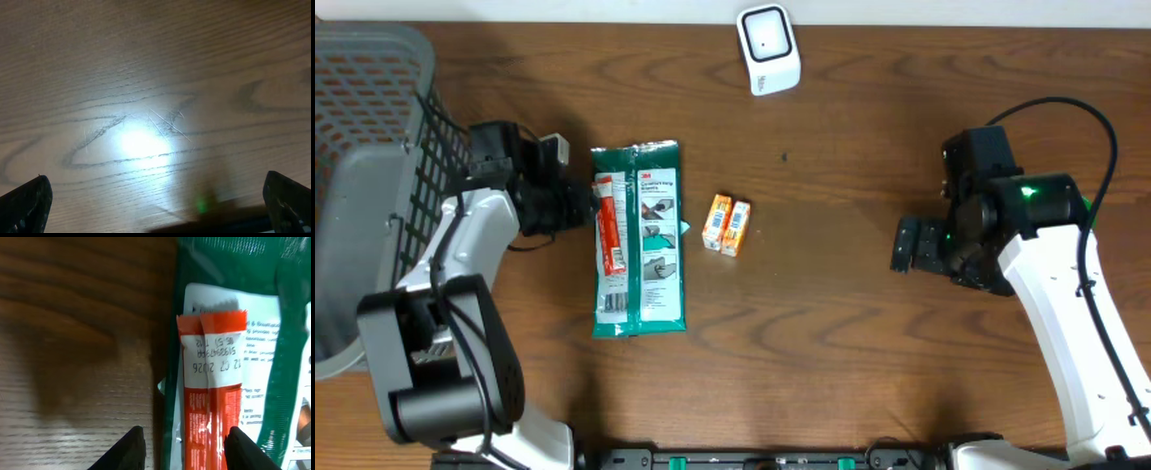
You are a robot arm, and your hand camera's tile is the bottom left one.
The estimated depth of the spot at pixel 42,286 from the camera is 12.0 centimeters.
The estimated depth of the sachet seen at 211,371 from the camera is 10.1 centimeters.
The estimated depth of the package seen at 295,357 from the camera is 11.1 centimeters.
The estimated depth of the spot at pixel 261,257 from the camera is 9.7 centimeters.
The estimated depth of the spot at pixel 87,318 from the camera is 12.7 centimeters.
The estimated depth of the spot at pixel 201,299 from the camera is 9.7 centimeters.
